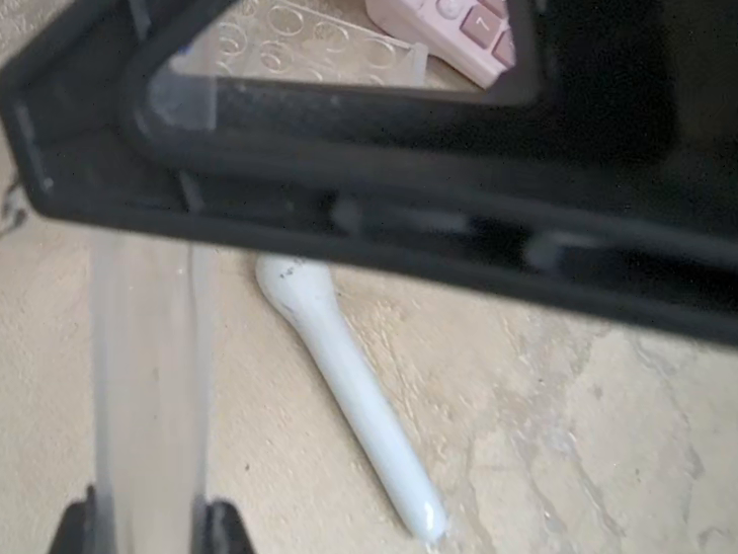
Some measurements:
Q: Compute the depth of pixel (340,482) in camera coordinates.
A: 24.2 centimetres
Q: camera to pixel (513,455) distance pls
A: 27.2 centimetres
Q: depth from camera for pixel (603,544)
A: 27.4 centimetres
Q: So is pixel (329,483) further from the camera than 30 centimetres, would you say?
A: no
